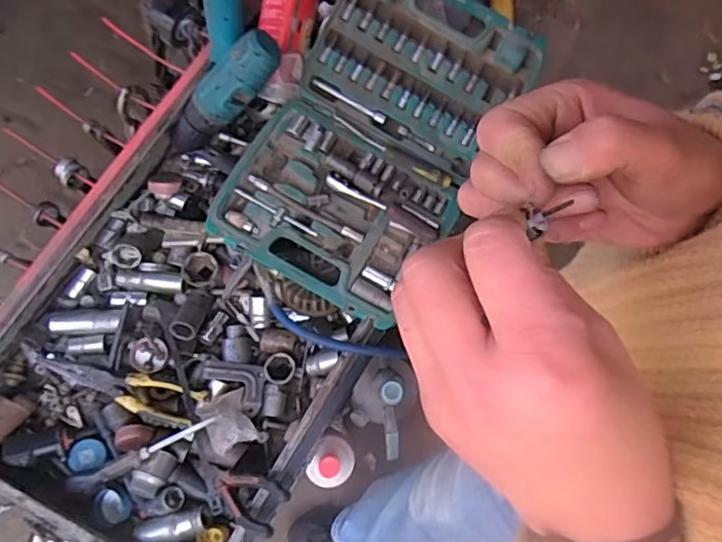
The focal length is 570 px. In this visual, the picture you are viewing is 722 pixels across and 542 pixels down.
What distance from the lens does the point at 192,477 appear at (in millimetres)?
661

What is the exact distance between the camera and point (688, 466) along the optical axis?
199 mm

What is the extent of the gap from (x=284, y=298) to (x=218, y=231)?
0.106 metres

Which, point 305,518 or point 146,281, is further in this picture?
point 305,518

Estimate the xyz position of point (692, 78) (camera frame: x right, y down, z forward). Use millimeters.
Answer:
(954, -553, 1532)

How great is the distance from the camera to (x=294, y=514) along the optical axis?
1.260 metres

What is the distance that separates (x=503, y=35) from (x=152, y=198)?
18.22 inches

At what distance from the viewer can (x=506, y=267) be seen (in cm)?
17.0

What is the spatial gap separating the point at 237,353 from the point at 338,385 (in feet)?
0.408

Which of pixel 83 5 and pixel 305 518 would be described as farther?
pixel 83 5

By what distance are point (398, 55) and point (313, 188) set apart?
186 millimetres

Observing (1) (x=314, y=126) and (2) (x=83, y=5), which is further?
(2) (x=83, y=5)

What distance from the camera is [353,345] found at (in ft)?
2.107

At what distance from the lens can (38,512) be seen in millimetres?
618

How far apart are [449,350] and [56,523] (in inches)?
23.49

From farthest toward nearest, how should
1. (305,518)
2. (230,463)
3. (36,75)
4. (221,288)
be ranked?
(36,75) → (305,518) → (221,288) → (230,463)

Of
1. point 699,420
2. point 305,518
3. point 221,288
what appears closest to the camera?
point 699,420

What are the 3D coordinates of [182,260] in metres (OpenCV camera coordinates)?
(-0.209, -0.013, 0.702)

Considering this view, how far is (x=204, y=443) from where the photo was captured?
64.9 centimetres

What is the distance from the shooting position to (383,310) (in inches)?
25.18

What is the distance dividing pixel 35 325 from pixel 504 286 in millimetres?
670

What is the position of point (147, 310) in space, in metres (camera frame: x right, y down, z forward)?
(-0.245, 0.045, 0.692)

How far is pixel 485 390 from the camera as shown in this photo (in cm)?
17.1
